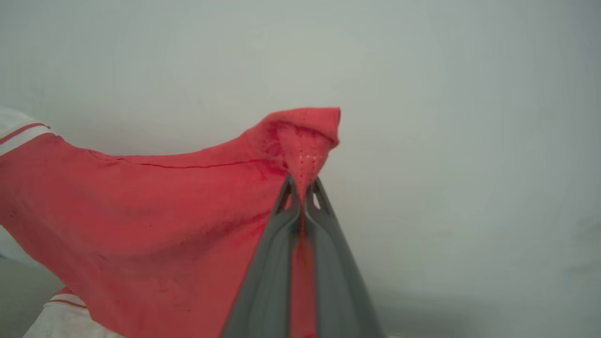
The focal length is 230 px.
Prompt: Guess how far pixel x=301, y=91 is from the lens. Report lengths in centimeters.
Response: 24 centimeters

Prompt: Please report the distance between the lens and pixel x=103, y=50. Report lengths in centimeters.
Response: 24 centimeters

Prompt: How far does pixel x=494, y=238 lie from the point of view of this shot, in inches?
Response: 12 inches

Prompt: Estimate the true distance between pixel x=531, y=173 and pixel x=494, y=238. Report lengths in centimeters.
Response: 11 centimeters

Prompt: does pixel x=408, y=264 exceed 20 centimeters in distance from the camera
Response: yes

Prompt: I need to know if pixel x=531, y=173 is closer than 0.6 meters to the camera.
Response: yes

